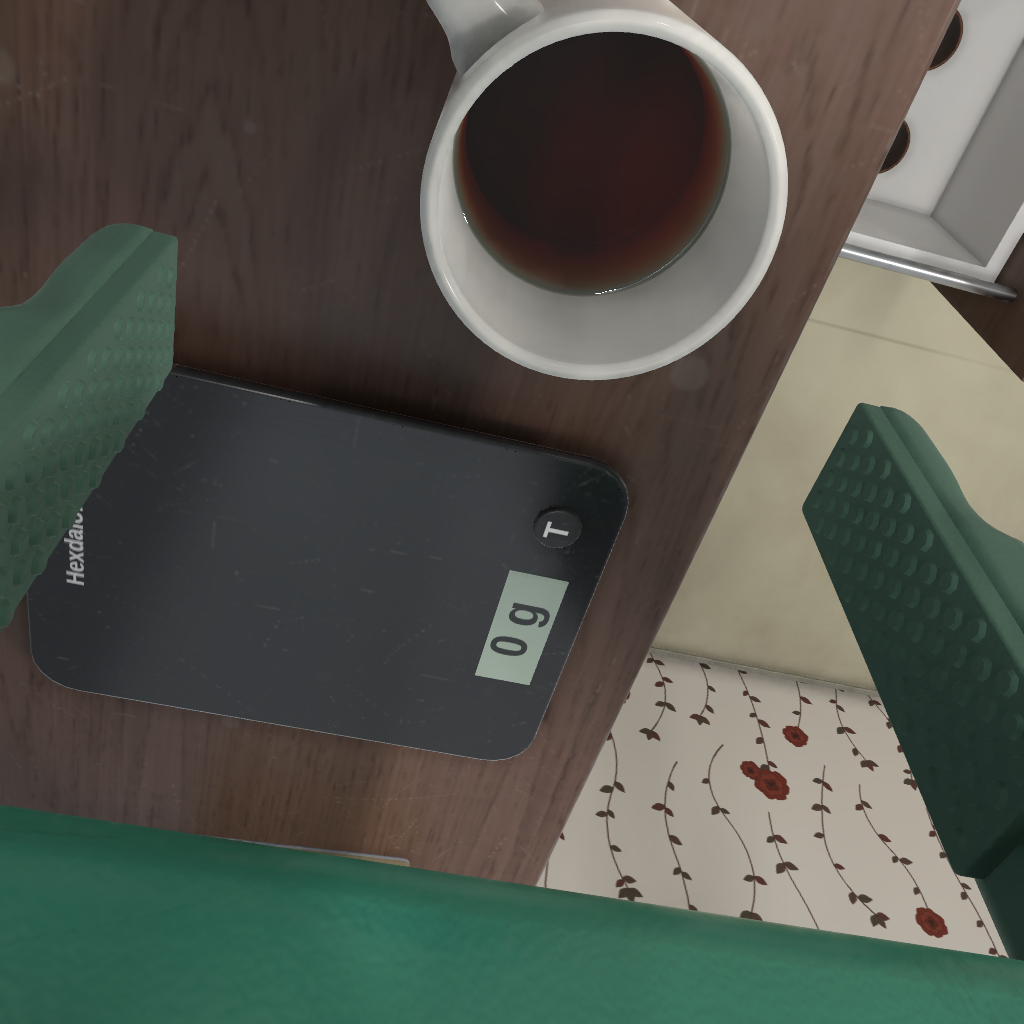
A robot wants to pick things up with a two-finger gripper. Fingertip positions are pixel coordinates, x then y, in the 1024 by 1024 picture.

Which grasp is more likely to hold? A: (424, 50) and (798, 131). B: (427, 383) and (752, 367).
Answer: A

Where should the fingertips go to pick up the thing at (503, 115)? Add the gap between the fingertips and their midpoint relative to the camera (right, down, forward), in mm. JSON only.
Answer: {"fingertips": [[424, 127], [749, 122]], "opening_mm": 90, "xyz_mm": [21, -107, 257]}

